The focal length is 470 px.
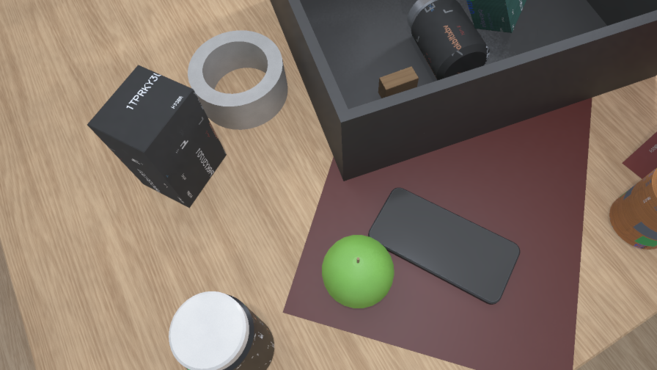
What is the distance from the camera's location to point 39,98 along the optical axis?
0.59m

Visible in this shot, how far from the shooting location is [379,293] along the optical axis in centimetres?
42.1

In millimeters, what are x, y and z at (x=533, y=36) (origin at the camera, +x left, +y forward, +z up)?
(-260, 593, 189)

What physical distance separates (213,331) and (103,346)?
0.19m

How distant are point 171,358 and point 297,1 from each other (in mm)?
376

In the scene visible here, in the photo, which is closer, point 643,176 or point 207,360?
point 207,360

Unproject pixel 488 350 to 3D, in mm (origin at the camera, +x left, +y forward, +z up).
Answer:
(-151, 439, -156)

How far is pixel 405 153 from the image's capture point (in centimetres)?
51.4

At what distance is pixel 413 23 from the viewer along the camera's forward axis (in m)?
0.56

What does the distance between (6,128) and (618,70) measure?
720mm

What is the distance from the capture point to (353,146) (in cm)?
46.0

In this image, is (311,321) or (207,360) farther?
(311,321)

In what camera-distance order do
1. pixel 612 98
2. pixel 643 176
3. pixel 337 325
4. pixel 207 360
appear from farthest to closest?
1. pixel 612 98
2. pixel 643 176
3. pixel 337 325
4. pixel 207 360

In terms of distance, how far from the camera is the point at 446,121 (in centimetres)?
48.1

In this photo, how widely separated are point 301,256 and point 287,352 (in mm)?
95

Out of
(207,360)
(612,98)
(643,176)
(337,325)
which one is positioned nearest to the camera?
(207,360)

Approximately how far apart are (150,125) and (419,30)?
324mm

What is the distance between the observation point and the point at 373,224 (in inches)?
19.30

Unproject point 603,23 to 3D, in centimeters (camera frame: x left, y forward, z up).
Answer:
(-35.1, 59.6, 20.5)

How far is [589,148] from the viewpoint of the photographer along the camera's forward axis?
0.53 meters

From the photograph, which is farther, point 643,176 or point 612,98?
point 612,98

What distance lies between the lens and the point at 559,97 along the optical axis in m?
0.52

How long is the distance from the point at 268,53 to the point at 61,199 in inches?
11.36
